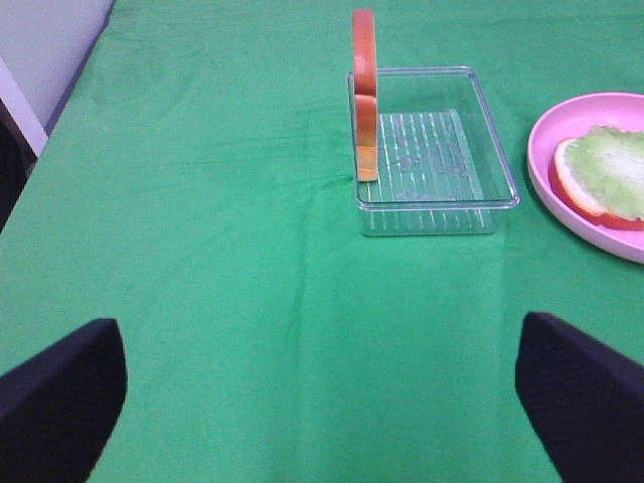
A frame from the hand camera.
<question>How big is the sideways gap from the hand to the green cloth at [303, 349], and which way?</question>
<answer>left: 10 mm</answer>
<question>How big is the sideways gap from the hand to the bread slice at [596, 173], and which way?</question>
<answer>right: 252 mm</answer>
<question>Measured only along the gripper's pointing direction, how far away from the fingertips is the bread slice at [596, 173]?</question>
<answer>330 mm</answer>
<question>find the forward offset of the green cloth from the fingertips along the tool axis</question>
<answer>220 mm</answer>
